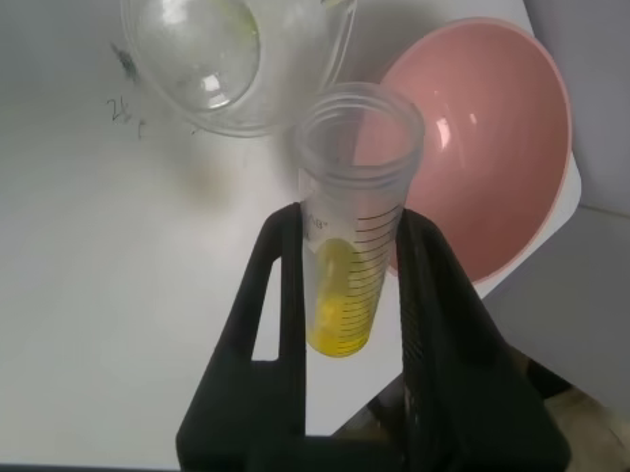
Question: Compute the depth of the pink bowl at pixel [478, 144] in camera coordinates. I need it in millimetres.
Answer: 303 millimetres.

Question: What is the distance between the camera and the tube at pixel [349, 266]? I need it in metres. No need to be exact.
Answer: 0.13 metres.

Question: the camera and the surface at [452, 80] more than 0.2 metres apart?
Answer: Yep.

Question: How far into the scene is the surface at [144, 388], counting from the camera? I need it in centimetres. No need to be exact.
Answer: 29 centimetres.

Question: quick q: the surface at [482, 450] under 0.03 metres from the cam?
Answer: Nope.

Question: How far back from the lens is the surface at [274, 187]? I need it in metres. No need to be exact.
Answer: 0.28 metres.

